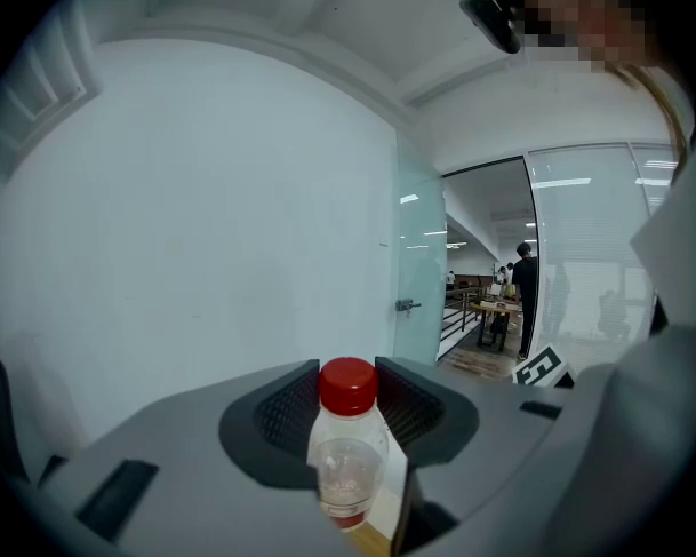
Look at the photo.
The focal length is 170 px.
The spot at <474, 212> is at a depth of 115 inches.
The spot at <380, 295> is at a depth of 45 inches.
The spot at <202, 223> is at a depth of 21 inches.
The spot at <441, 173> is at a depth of 63 inches.
